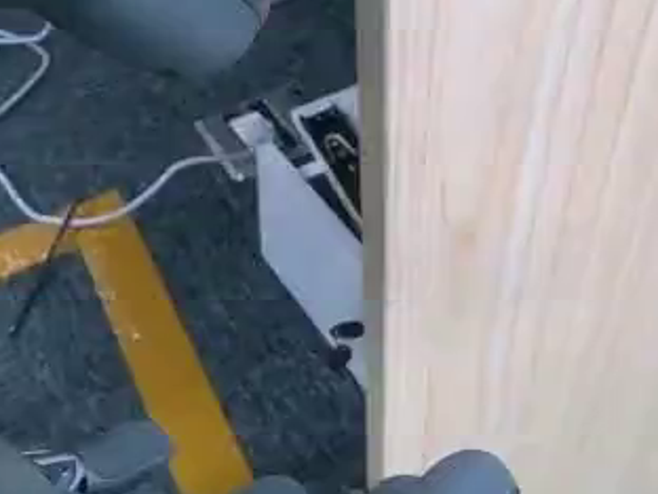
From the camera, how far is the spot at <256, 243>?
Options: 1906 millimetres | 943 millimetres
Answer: 943 millimetres
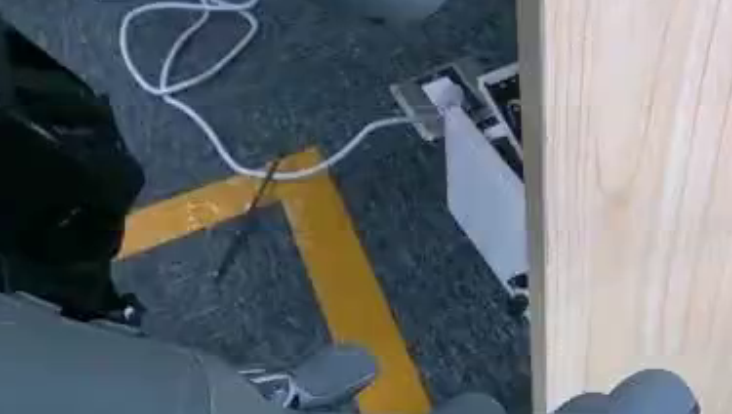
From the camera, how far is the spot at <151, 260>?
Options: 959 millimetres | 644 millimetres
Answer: 959 millimetres
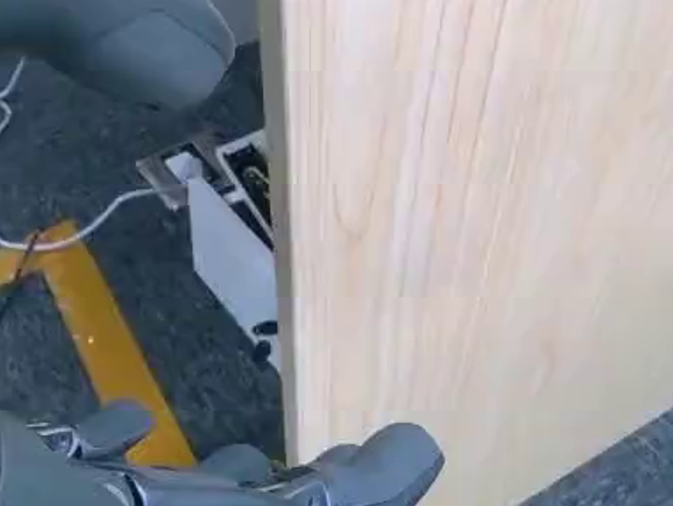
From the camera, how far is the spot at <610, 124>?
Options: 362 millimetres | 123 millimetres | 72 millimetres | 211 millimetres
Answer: 362 millimetres
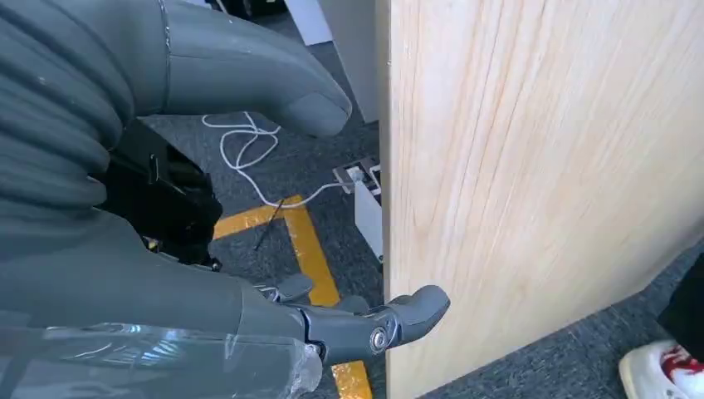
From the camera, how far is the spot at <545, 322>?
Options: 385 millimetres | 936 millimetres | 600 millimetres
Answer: 600 millimetres
